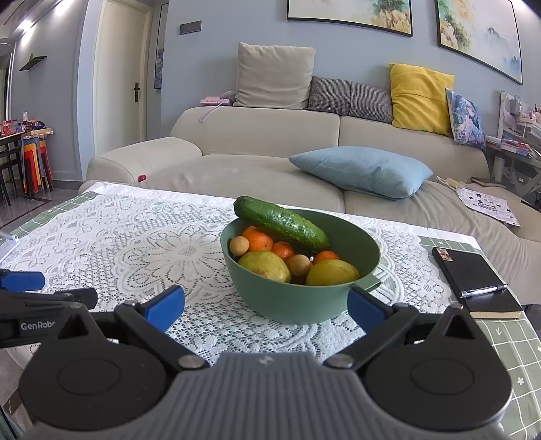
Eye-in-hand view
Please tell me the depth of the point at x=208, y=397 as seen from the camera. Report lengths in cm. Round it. Roughly 4 cm
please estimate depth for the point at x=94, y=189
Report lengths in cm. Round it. Roughly 71 cm
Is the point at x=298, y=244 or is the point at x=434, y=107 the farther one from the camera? The point at x=434, y=107
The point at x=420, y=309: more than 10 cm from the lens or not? Yes
